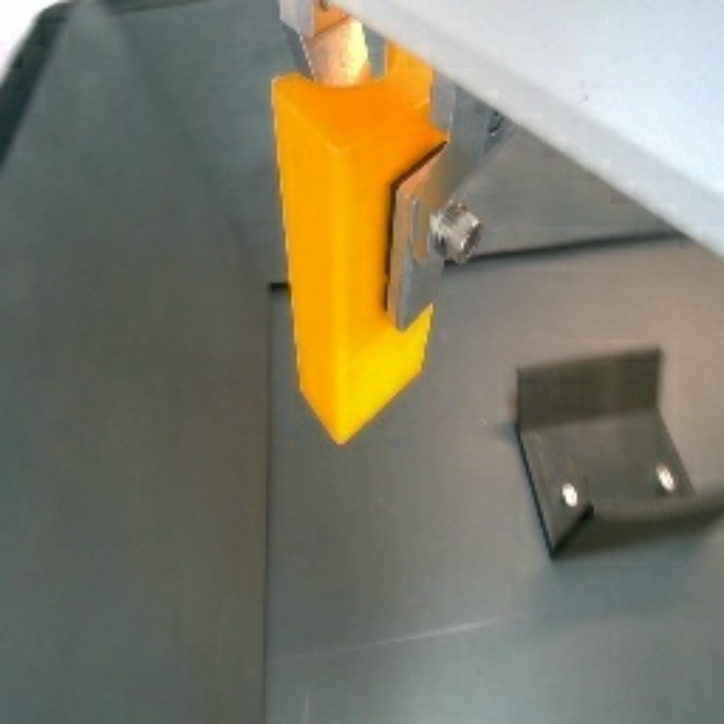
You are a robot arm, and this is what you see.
What depth would a depth sensor at the camera report for point (575, 343) (centimeters)?
40.3 centimeters
From the viewpoint of this shot, is point (538, 564) under 20 centimeters away? Write 1 for yes and 0 for no.
0
What's the camera's distance to point (417, 199) (centimeters)?
11.1 centimeters
Which is nearest the camera out of point (278, 643) and point (199, 292)?
point (278, 643)
Give me the depth of point (578, 623). In centimeters, please.
30.3 centimeters
What distance separates point (352, 609) from the camera (centimeters)?
31.1 centimeters
If you measured straight from point (575, 343) to point (417, 199) with a ruler, what would you get (centimeters)?
34.7 centimeters
